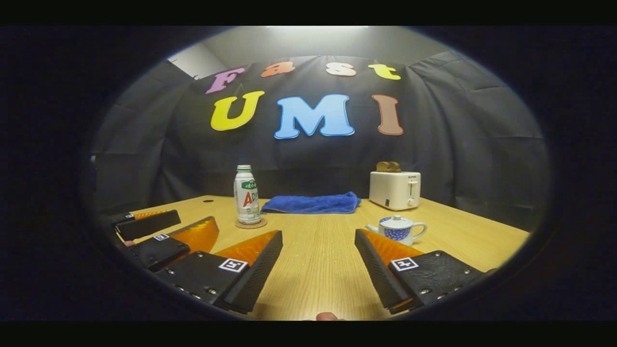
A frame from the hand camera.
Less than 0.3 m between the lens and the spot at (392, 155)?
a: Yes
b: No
b
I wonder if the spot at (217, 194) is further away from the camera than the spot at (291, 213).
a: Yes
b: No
a
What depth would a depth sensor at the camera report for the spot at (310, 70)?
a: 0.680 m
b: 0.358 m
a
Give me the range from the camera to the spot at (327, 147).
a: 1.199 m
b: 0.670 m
b
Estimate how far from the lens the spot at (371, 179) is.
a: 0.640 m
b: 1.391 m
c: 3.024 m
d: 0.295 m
a
